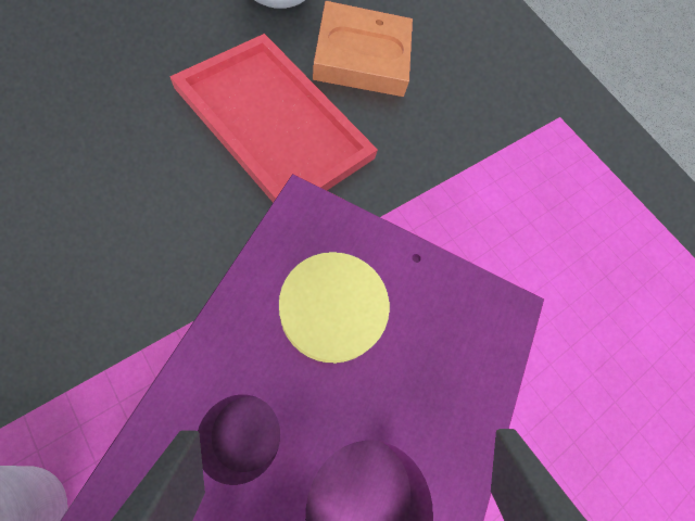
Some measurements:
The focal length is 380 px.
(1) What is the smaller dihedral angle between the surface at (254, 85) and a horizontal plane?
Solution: 0 degrees
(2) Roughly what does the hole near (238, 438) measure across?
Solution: 3.1cm
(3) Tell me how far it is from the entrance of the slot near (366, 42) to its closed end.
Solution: 0.4cm
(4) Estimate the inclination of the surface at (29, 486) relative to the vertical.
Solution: 8 degrees
